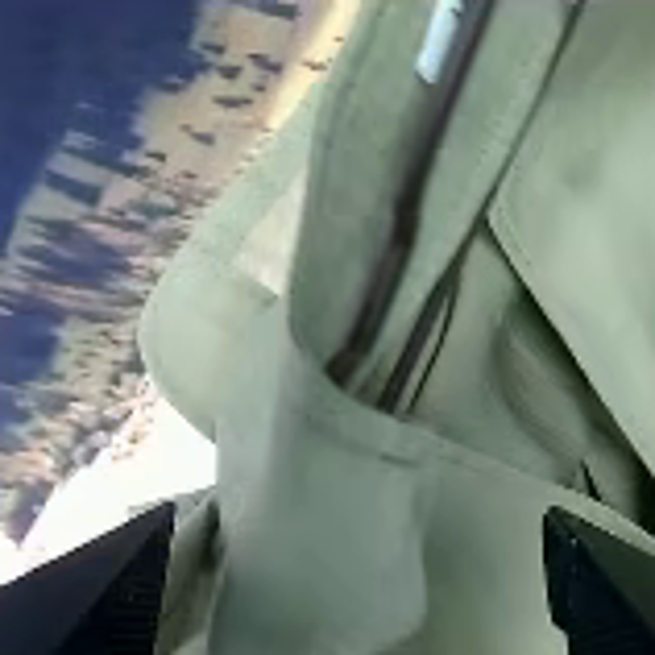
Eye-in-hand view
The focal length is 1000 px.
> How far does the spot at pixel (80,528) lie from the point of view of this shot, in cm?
Close to 38.9 cm.
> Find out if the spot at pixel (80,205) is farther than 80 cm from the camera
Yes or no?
no
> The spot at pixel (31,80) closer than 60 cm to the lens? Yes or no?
yes
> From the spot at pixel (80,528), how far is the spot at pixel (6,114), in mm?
Approximately 200 mm.
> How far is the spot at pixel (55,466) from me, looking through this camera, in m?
About 0.399 m.
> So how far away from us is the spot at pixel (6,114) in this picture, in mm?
Close to 465 mm.
